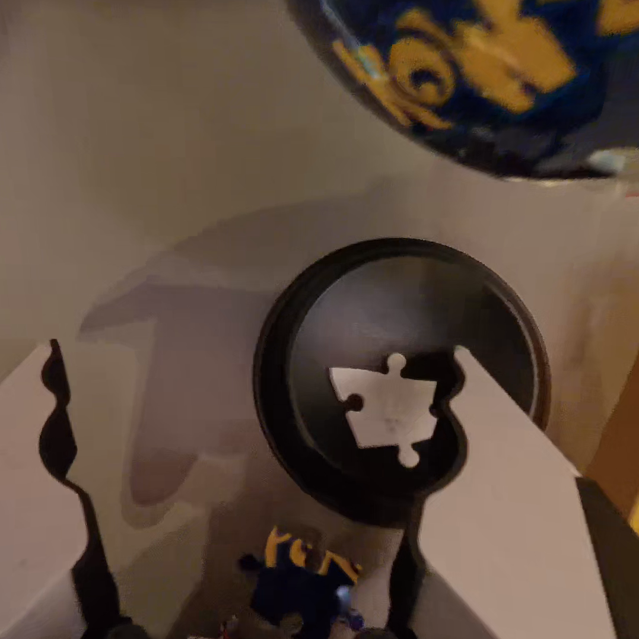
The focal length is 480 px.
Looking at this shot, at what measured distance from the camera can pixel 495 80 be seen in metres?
0.06

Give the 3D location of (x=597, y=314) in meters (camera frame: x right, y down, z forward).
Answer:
(0.085, 0.001, 0.170)

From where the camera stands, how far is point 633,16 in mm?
45

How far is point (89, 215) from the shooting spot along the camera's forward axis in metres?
0.16

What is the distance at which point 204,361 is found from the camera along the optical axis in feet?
0.49

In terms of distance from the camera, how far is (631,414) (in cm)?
16.2

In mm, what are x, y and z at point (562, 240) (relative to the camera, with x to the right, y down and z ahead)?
(76, -23, 176)

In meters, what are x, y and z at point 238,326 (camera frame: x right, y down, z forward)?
(-0.029, 0.004, 0.155)

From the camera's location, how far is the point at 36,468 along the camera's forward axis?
0.07 metres

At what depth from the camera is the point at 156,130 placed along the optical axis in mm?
171

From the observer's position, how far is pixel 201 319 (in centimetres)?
15.4

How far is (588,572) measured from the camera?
0.07 metres
